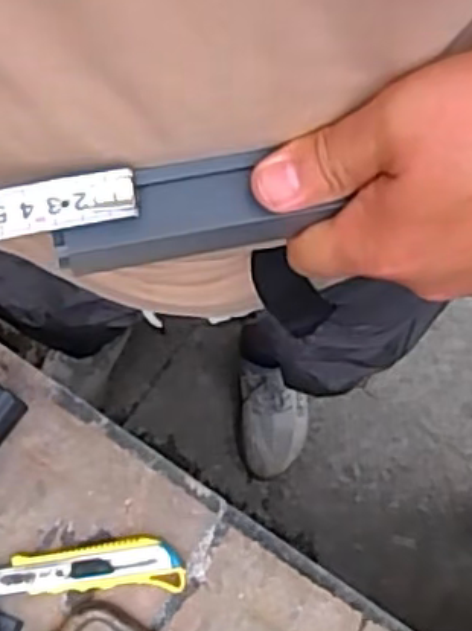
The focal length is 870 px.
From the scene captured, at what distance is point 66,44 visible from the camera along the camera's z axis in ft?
0.909

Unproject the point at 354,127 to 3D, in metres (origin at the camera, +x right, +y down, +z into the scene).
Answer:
(0.042, -0.066, 0.308)

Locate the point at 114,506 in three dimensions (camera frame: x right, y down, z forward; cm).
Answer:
(-9.8, 15.5, 70.1)

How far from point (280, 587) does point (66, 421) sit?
22.1cm

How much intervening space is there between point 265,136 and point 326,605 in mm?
476

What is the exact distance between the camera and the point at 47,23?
0.269 metres

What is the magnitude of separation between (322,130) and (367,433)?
1.141 metres

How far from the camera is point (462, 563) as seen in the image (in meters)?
1.366

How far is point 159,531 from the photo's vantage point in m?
0.698

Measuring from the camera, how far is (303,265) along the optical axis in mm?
358

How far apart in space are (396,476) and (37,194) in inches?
46.31

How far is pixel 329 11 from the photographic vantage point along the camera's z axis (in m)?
0.276

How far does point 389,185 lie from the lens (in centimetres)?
30.5

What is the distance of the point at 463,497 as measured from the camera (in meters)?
1.403

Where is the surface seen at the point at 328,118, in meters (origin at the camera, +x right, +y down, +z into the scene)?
(0.034, -0.072, 0.318)

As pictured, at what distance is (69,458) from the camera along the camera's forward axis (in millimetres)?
711
